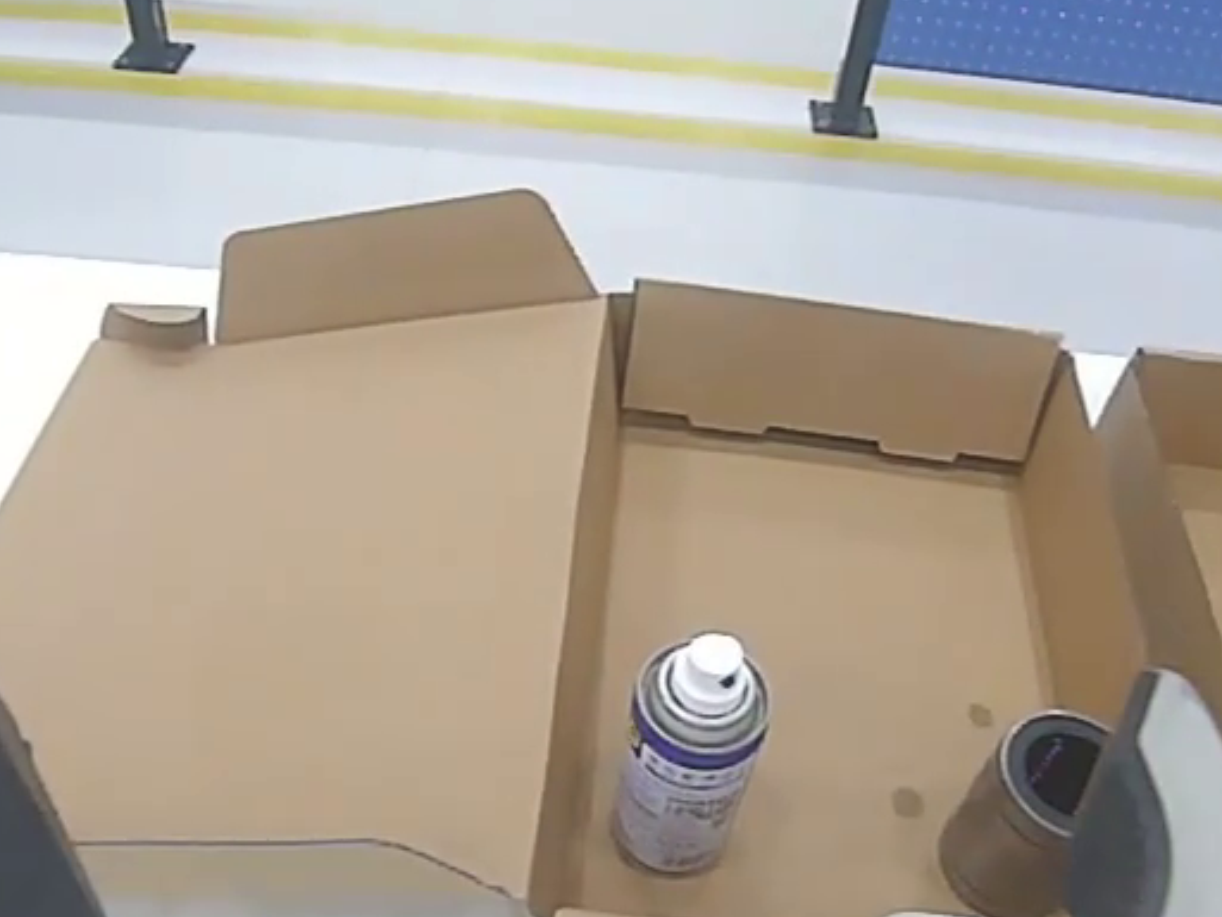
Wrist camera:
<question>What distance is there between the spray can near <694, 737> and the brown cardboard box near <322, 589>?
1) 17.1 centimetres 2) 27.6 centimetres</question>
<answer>1</answer>
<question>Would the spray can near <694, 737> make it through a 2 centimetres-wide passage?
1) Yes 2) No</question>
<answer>2</answer>
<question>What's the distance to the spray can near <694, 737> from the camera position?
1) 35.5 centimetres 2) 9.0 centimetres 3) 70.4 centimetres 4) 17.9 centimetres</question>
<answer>1</answer>
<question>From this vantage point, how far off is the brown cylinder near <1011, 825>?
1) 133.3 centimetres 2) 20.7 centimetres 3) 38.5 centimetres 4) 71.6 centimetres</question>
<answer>3</answer>
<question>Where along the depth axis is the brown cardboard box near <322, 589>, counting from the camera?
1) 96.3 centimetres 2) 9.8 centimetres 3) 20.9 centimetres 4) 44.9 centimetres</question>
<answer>4</answer>
